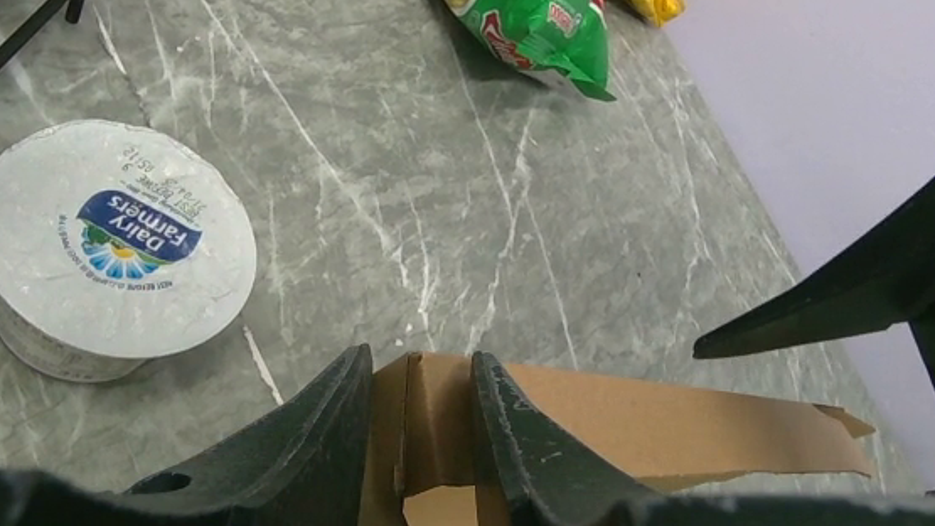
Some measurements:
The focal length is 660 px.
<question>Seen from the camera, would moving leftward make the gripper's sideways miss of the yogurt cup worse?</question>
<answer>No</answer>
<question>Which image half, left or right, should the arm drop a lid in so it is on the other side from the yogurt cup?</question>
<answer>Right</answer>
